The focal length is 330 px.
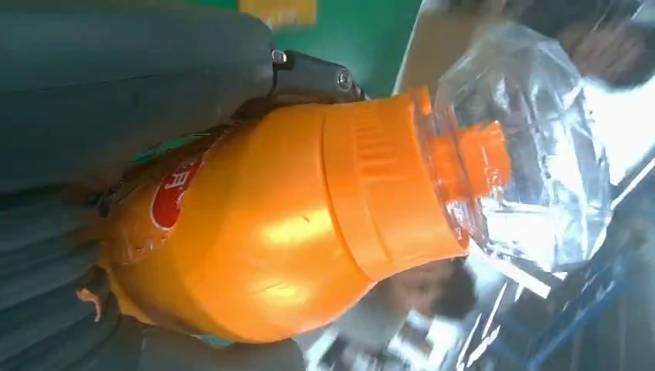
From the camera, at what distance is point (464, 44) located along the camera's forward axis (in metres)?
0.66

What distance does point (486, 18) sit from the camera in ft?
2.27
